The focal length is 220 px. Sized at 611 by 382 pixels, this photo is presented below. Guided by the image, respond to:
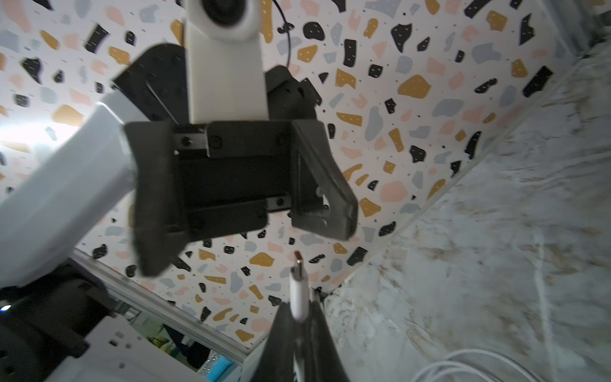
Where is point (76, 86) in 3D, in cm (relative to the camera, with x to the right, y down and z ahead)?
(-45.3, -19.1, 41.1)

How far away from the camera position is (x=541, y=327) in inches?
8.81

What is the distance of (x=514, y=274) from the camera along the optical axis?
265 millimetres

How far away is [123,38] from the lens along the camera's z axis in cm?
39.2

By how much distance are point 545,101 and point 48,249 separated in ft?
2.246

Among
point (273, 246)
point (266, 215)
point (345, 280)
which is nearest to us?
point (266, 215)

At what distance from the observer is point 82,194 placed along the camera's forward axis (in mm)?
178

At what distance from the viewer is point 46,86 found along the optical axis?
16.04 inches

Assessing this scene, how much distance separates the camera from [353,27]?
0.399m

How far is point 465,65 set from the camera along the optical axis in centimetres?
42.3

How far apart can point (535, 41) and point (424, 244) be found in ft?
1.357

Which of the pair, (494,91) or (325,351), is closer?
(325,351)

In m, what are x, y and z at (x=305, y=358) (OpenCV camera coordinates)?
(0.000, 0.049, 0.067)

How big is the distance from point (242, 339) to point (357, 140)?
0.612 metres

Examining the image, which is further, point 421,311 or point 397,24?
point 397,24

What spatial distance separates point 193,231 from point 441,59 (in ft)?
1.673

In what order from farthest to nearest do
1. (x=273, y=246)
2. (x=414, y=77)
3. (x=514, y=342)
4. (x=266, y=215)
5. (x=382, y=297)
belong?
(x=273, y=246) > (x=414, y=77) > (x=382, y=297) > (x=514, y=342) > (x=266, y=215)

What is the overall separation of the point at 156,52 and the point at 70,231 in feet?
0.547

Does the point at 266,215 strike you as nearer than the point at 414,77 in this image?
Yes

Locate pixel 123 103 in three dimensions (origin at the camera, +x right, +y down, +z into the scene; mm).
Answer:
(-146, -65, 167)

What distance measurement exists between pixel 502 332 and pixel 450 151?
1.114ft

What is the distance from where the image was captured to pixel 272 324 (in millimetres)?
80

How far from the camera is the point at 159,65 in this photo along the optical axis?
0.168 meters
